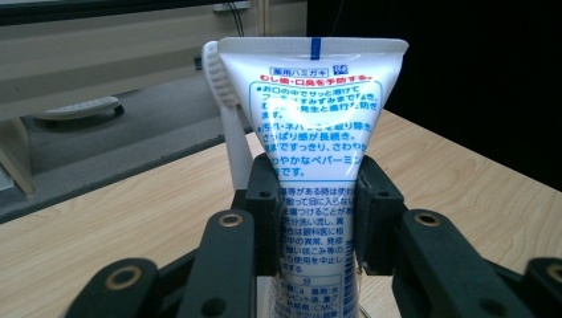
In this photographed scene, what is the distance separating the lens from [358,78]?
93 millimetres

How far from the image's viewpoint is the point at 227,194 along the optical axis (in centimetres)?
34.4

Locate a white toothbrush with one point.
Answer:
(235, 145)

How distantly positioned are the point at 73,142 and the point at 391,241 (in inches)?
71.10

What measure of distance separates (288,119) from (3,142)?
148.9cm

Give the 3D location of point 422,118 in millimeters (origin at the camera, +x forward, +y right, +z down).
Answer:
(1213, 596, -172)

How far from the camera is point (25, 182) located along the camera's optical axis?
3.812ft

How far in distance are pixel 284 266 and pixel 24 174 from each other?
1546 mm

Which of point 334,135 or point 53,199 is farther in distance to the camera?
point 53,199

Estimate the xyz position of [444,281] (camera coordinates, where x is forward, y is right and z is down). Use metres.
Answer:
(0.052, 0.029, 0.022)

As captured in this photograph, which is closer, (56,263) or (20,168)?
(56,263)

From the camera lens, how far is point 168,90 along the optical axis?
2.00 m

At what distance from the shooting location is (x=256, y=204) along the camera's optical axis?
75 mm

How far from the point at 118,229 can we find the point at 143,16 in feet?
3.60

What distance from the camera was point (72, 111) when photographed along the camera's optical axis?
1505 mm

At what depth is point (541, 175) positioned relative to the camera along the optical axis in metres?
0.89

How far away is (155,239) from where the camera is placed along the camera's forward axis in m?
0.29
